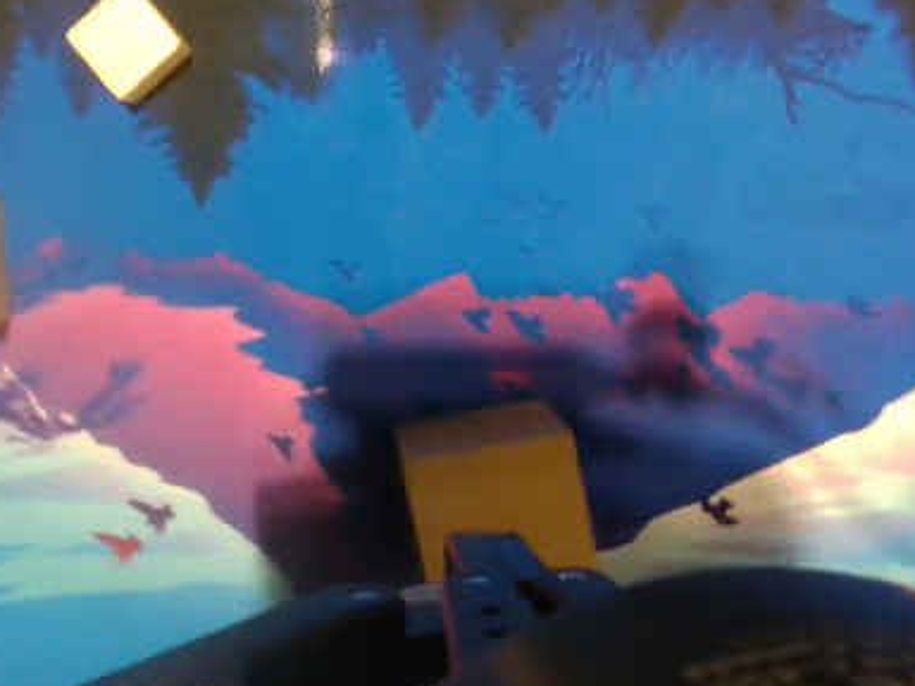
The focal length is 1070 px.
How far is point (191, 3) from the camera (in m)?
0.41
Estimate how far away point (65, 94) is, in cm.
41.8
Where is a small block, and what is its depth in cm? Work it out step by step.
Pixel: (125, 39)
Opposite edges: (94, 5), (160, 80)
Size in the image = √((160 - 94)² + (80 - 5)²) = 100 px
True size ≈ 3.5 cm
Depth = focal length · true size / size in the image = 1070 · 3.5 / 100 = 37.5 cm
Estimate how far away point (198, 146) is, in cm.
41.9
